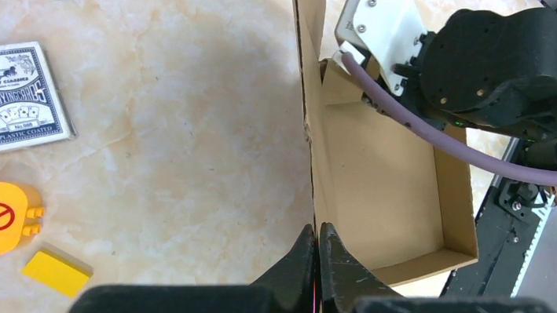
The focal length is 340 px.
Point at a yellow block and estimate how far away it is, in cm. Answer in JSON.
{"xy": [49, 269], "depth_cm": 31.4}
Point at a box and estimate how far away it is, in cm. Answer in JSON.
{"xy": [391, 187], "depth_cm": 45.7}
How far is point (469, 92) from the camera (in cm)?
18.6
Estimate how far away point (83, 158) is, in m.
0.335
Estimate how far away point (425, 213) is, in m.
0.476
